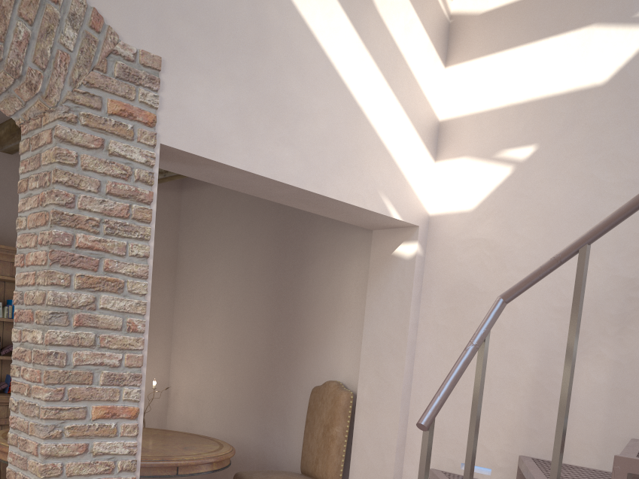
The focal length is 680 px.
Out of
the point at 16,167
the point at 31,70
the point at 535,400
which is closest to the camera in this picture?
the point at 31,70

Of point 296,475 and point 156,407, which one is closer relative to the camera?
point 296,475

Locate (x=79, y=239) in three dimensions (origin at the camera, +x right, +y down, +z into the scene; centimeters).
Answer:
(-97, 1, 286)

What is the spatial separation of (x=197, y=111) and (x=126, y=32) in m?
0.41

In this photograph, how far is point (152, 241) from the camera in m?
3.10

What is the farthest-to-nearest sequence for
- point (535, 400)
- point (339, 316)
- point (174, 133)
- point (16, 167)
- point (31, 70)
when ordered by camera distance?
point (16, 167), point (339, 316), point (535, 400), point (174, 133), point (31, 70)

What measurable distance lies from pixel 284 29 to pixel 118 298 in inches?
62.5

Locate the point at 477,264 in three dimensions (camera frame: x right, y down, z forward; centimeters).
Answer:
(92, 14, 410)

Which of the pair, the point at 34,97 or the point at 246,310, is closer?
the point at 34,97

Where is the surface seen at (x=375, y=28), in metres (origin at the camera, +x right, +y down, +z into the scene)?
(0.30, -1.10, 4.16)

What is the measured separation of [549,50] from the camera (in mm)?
4063

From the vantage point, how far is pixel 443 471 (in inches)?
155

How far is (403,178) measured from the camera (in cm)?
428

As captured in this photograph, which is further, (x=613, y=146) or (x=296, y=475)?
(x=296, y=475)

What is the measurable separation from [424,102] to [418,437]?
2009 mm

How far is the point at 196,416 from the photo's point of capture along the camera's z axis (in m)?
5.93

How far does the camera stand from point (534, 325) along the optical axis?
12.3 ft

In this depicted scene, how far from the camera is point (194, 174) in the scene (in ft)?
12.0

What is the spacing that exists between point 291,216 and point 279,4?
1952 mm

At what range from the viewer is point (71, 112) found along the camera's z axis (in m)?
2.91

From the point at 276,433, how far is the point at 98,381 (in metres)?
2.51

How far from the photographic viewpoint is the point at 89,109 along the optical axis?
2961mm

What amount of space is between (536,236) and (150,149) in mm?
2065
